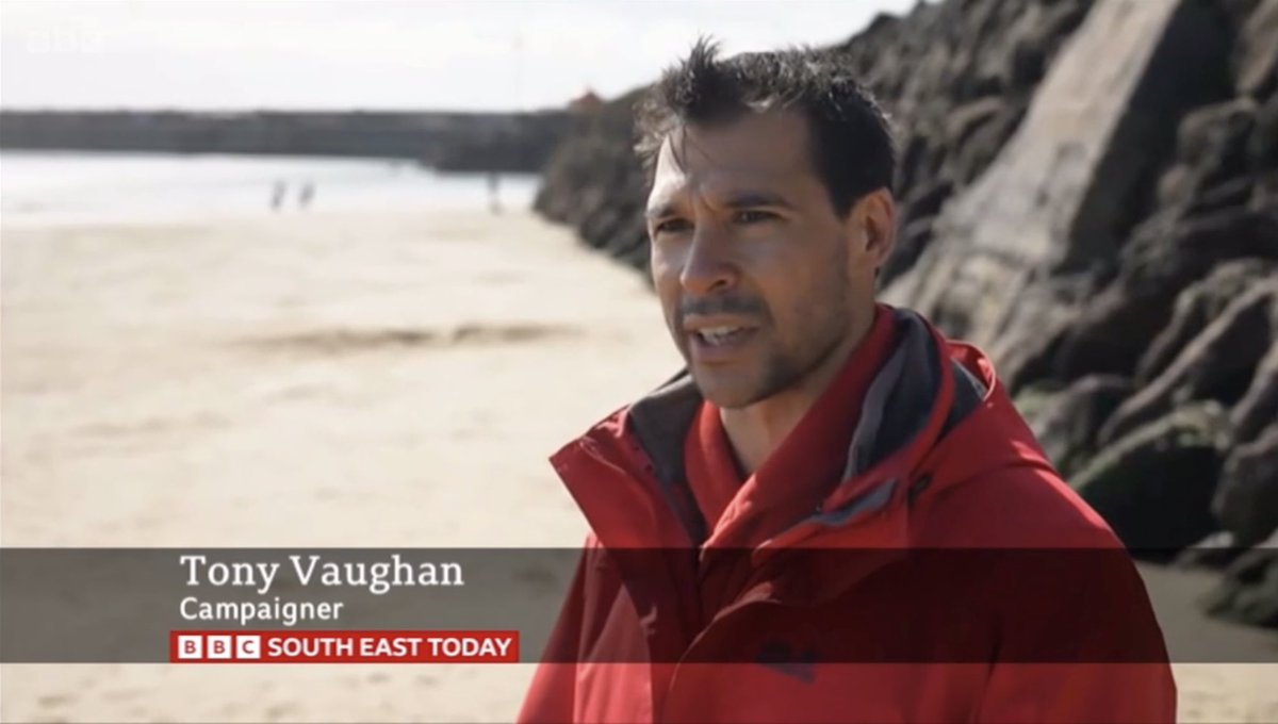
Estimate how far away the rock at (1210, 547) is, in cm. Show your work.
Edges: (1175, 566), (1233, 532)
Real size ~ 29.0 cm
Size in the image = sqrt((1233 - 1175)**2 + (566 - 532)**2) = 67 px
Focal length ~ 1630 px
Depth = focal length * real size / size in the image = 1630 * 29.0 / 67 = 705.5 cm
